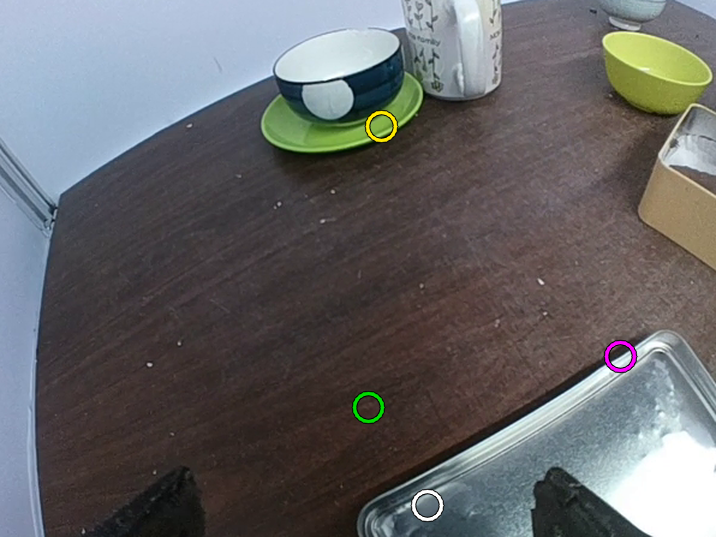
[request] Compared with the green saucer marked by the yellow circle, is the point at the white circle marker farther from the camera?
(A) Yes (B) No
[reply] B
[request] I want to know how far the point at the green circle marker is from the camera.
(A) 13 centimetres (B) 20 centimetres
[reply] B
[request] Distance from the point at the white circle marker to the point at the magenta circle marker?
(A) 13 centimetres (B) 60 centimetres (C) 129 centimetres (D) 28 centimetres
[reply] A
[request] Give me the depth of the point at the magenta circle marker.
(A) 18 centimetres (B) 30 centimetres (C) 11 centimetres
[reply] A
